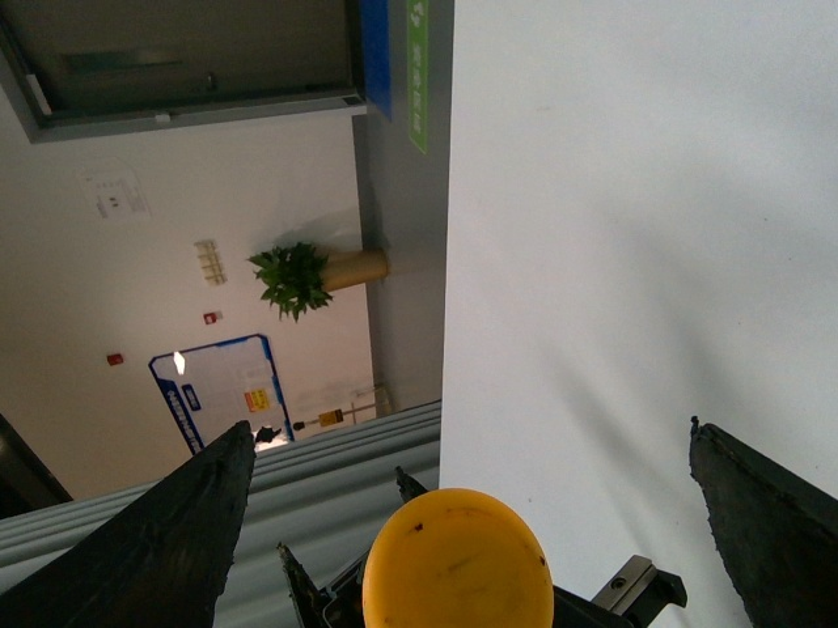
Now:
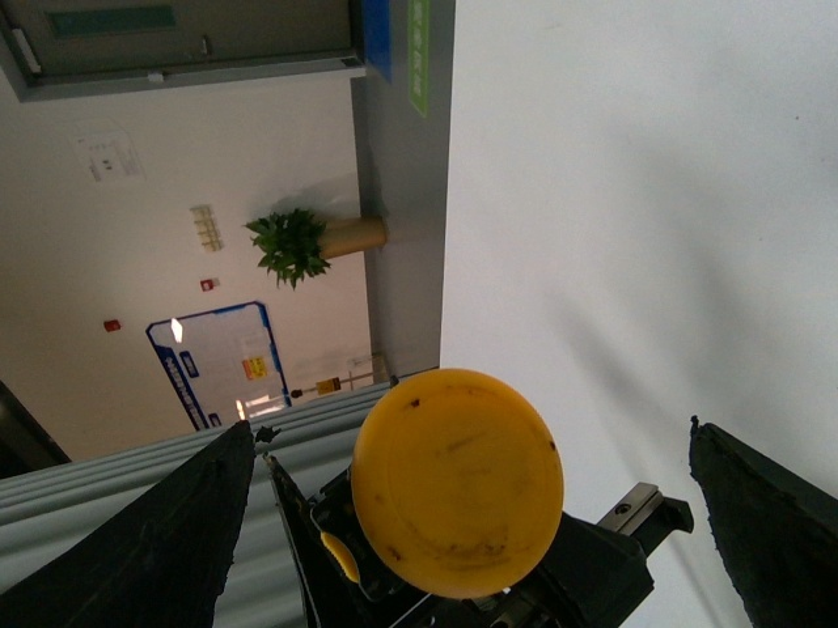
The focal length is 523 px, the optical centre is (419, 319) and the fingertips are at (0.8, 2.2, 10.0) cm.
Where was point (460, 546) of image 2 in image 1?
out of view
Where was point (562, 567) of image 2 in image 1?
out of view
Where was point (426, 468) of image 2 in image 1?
[429, 589]
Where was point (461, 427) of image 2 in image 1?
[460, 548]
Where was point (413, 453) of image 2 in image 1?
[417, 575]
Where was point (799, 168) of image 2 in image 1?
[770, 262]
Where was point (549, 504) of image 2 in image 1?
[540, 617]
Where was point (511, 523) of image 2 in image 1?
out of view
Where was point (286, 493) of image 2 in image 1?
[299, 586]
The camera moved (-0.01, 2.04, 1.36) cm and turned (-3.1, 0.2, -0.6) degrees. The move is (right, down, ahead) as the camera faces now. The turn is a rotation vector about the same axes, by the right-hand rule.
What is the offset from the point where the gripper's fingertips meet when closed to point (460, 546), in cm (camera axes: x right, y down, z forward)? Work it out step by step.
In image 1: out of view, so can't triangulate
Estimated depth ≈ 8.1 cm
Right of the camera = (x - centre x) * depth / focal length = (460 - 419) * 8.1 / 523 = 0.6 cm
Down from the camera = (y - centre y) * depth / focal length = (546 - 319) * 8.1 / 523 = 3.5 cm
Offset = (right, down, depth) - fingertips = (0.6, 3.5, 8.1) - (0.8, 2.2, 10.0) = (-0.2, 1.3, -1.9) cm
Between the fingers? yes
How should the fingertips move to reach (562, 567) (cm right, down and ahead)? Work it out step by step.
In image 1: out of view, so can't triangulate
Estimated depth ≈ 14.4 cm
Right of the camera = (x - centre x) * depth / focal length = (562 - 419) * 14.4 / 523 = 3.9 cm
Down from the camera = (y - centre y) * depth / focal length = (567 - 319) * 14.4 / 523 = 6.8 cm
Offset = (right, down, depth) - fingertips = (3.9, 6.8, 14.4) - (0.8, 2.2, 10.0) = (3.1, 4.6, 4.4) cm
Between the fingers? no
